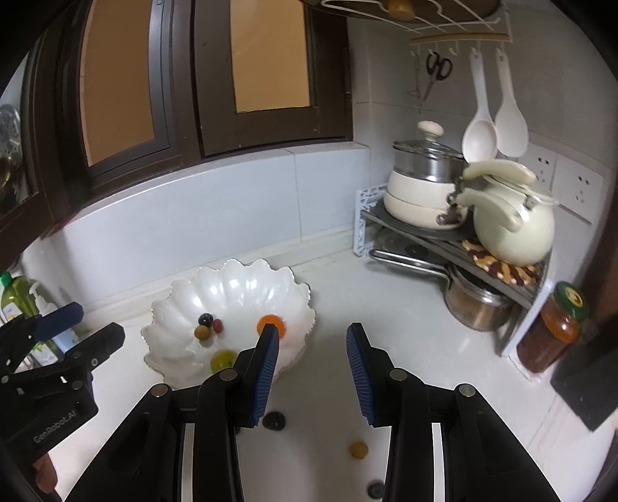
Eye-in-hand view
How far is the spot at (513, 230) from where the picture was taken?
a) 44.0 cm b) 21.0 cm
b
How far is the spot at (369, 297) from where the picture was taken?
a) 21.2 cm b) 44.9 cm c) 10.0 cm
b
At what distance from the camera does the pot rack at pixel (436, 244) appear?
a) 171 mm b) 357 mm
b
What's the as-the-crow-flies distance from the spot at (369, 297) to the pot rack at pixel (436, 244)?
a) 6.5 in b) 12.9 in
a
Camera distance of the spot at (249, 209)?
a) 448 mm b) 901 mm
a
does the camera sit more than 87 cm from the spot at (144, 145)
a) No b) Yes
a
